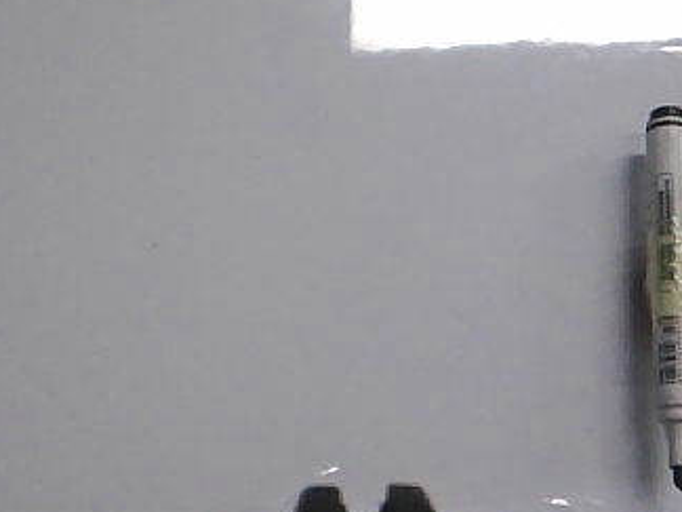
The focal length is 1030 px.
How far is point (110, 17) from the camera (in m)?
0.40
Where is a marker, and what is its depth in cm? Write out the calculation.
Position in the image: (672, 245)
Endpoints: (673, 106), (673, 483)
Span in the image = 483 - 106 = 377 px
Actual span ~ 13.4 cm
Distance = focal length * actual span / span in the image = 1030 * 13.4 / 377 = 36.6 cm
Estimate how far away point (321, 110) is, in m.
0.39
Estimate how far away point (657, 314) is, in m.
0.35
